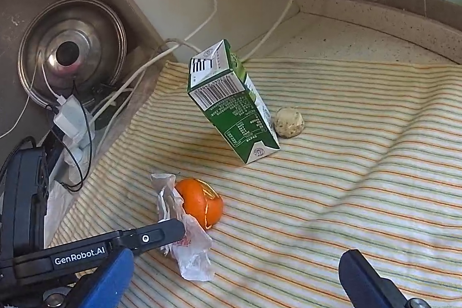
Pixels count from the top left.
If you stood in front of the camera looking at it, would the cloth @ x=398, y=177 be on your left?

Yes.

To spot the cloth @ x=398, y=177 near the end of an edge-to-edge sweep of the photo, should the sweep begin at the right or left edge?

Left.

